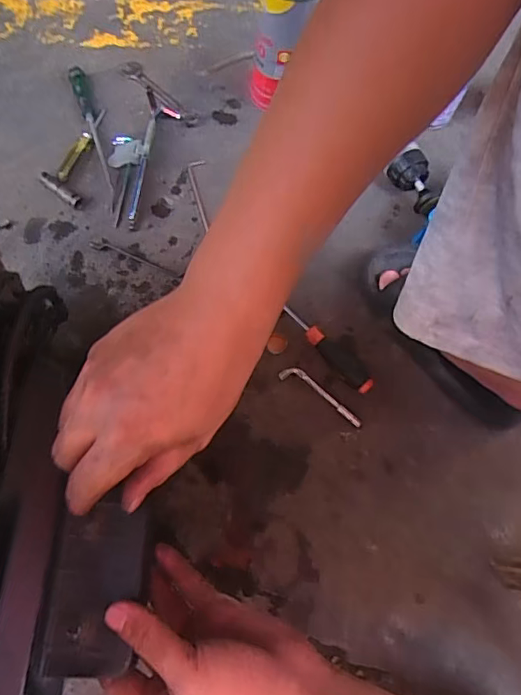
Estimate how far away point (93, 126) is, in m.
0.767
